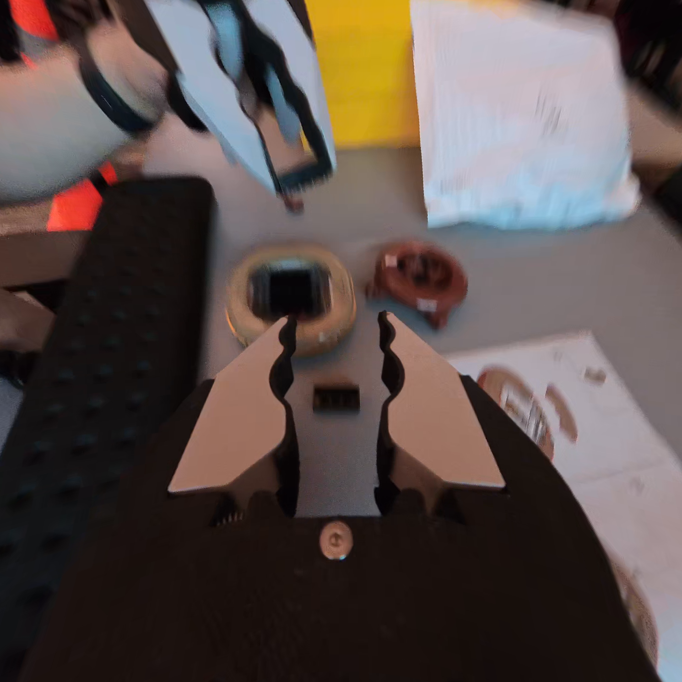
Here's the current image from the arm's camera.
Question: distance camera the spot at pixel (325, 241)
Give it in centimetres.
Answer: 28.3

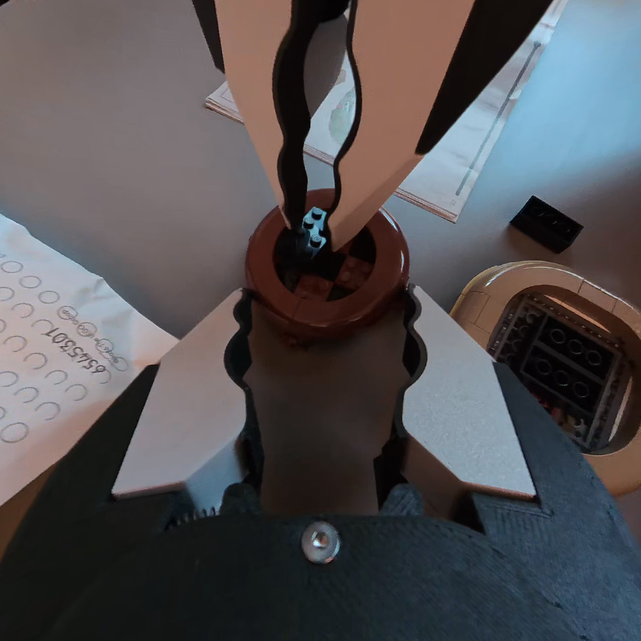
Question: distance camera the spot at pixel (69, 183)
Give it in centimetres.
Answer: 18.9

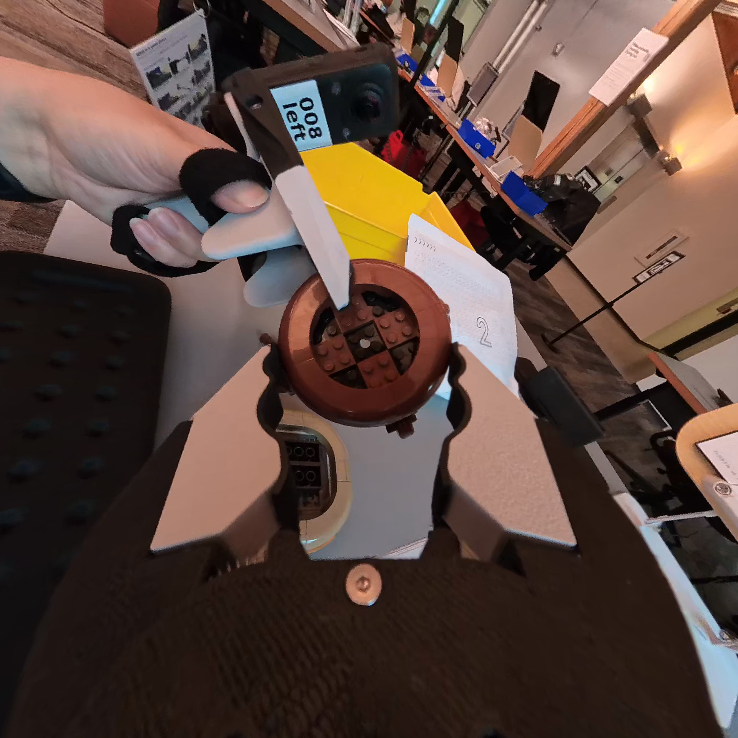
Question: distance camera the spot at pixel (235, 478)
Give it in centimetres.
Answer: 7.2

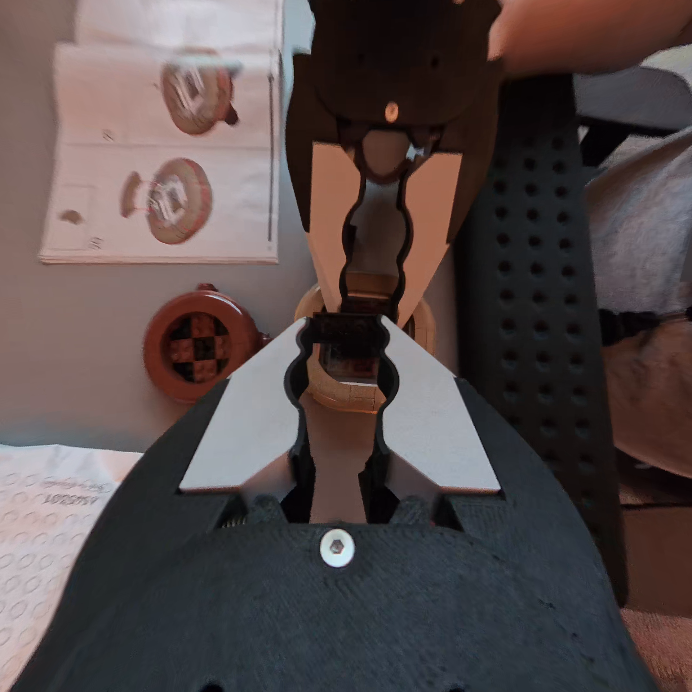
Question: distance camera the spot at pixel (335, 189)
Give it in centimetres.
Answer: 14.6

